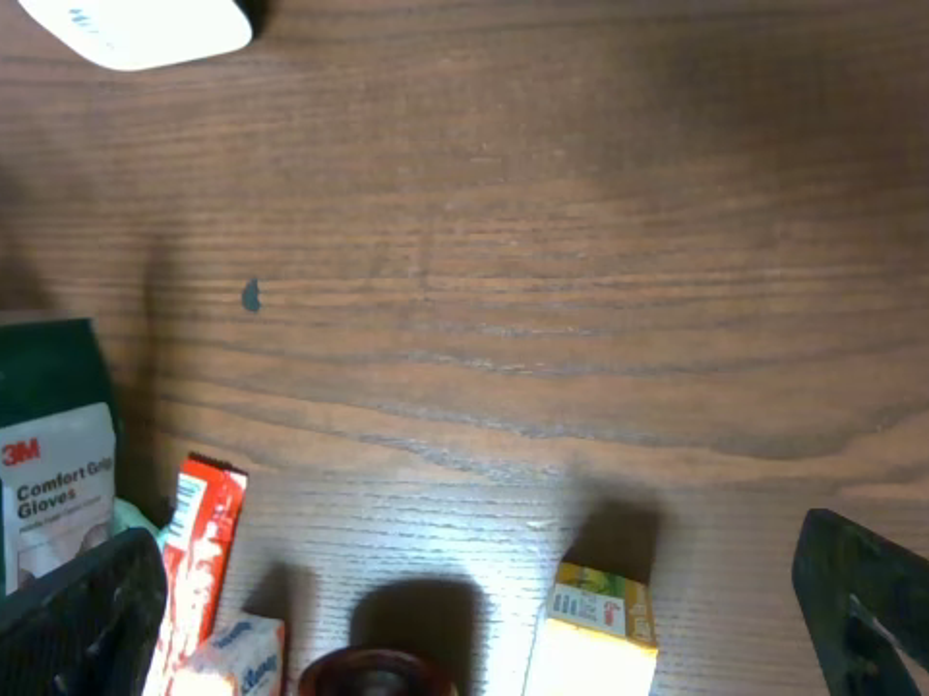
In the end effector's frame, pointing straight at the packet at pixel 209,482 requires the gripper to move down.
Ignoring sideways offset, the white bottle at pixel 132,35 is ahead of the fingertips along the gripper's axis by 0.241 metres.
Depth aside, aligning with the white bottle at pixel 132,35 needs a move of 0.152 metres to the left and 0.082 metres up.
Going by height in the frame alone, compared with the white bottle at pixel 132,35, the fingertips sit lower.
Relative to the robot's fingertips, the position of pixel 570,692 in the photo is lower.
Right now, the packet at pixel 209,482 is 0.242 metres from the gripper tips.
